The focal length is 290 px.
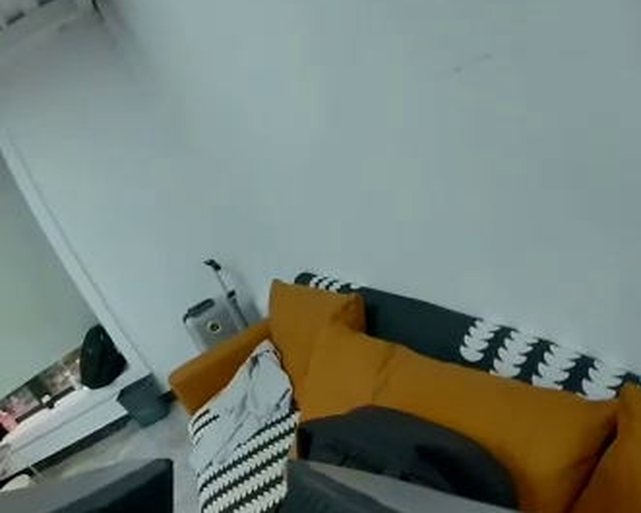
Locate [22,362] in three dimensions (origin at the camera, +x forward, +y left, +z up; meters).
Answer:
(1.568, 2.558, -0.853)

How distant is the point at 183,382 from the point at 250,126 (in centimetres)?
108.2

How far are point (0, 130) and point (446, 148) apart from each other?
2.810 metres

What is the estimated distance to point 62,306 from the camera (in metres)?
1.772

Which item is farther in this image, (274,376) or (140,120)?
(140,120)

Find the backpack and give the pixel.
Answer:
(413, 450)

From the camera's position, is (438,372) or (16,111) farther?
(16,111)

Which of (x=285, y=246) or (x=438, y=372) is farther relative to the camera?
(x=285, y=246)

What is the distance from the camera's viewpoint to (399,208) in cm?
67.2

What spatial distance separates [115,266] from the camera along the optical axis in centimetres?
181.0

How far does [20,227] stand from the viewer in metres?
1.585

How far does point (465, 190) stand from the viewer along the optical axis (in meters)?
0.520

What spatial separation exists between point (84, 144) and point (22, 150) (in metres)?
0.518

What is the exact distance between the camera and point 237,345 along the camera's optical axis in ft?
3.934

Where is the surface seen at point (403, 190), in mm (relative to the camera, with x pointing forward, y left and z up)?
(640, -173, 136)

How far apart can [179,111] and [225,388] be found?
167.4 cm

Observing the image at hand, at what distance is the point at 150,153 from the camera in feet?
6.262

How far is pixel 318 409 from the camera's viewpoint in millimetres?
593
